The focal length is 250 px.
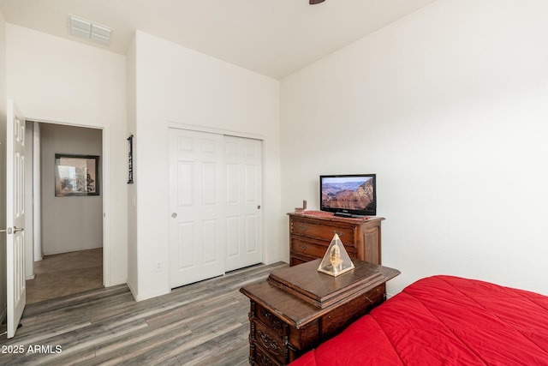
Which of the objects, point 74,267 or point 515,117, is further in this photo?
point 74,267

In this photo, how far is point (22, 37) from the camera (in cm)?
275

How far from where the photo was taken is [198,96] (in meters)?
3.34

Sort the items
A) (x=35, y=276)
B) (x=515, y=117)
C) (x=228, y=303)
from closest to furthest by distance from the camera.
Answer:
(x=515, y=117) < (x=228, y=303) < (x=35, y=276)

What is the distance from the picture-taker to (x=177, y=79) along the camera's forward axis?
3.16m

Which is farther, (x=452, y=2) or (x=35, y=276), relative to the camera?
(x=35, y=276)

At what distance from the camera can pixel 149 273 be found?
2.90 meters

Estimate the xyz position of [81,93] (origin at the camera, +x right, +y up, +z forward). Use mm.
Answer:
(-2404, 1113, 3084)

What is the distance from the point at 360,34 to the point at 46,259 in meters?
6.12

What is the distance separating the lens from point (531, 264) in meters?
1.94

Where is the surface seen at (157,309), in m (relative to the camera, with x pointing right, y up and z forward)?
(-1.24, -1.34, 2.62)

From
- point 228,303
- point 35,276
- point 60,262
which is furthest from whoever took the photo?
point 60,262

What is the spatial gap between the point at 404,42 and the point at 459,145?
1247 mm

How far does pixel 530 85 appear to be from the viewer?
1.94 meters

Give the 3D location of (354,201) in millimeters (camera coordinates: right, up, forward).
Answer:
(947, -210, 2887)

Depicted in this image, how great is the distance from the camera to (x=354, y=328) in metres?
1.08

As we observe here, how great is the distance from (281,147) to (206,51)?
1811 millimetres

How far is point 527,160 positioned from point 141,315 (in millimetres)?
3716

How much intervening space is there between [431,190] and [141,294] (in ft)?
11.0

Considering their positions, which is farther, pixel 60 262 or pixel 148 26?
pixel 60 262

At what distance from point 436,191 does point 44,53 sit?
15.0 feet

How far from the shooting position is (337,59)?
3.31 metres

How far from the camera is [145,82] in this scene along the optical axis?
2914mm
